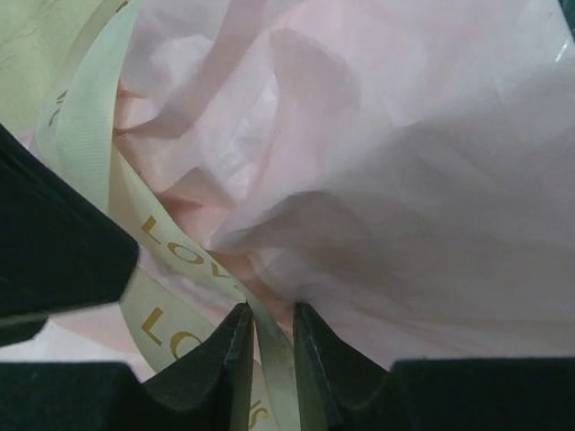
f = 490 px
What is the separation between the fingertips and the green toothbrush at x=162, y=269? I can't find the green toothbrush in this picture.
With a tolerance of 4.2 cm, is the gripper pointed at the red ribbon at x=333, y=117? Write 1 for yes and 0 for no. There isn't a red ribbon in this view.
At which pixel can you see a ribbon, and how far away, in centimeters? x=83, y=130, 13.5 cm
